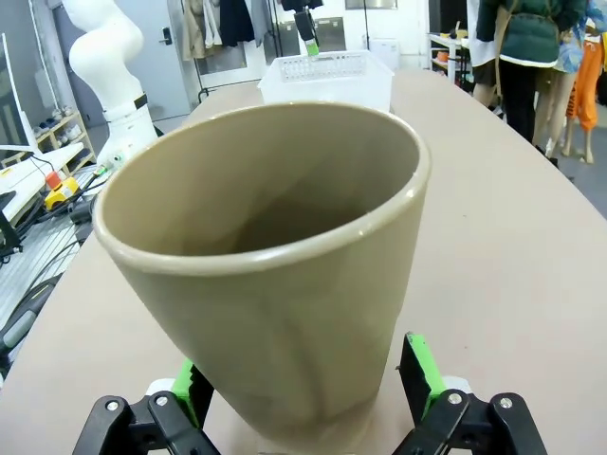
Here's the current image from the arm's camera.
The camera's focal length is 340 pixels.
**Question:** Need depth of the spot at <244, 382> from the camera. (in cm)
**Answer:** Around 8.8 cm.

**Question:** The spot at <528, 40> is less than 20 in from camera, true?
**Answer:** nope

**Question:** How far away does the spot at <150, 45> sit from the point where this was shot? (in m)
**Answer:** Looks like 3.142 m.

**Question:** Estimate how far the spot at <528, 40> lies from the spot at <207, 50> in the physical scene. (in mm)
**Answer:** Just about 3280 mm.

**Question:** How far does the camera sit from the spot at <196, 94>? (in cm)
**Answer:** It's about 377.3 cm away.

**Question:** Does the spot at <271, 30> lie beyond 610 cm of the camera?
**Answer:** nope

